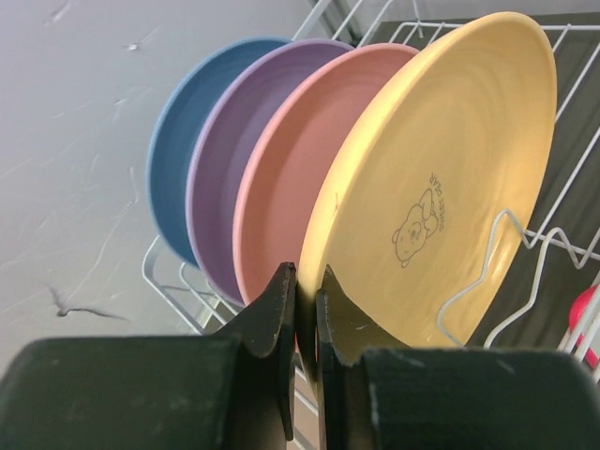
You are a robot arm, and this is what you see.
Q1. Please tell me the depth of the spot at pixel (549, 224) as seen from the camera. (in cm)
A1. approx. 27.0cm

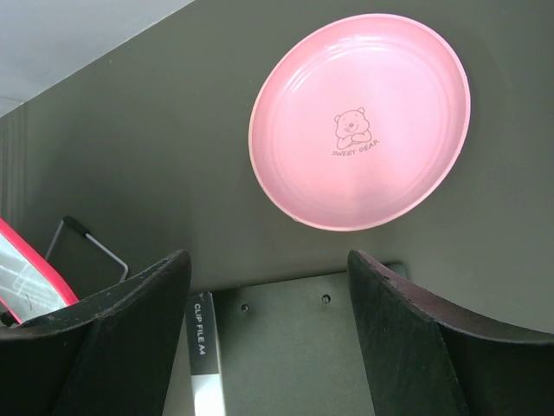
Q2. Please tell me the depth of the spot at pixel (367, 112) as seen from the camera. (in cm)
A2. approx. 31.4cm

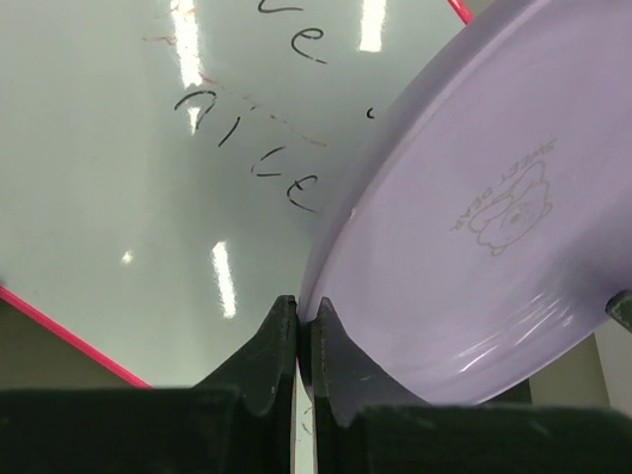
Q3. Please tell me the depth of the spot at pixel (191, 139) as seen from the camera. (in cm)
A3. approx. 25.6cm

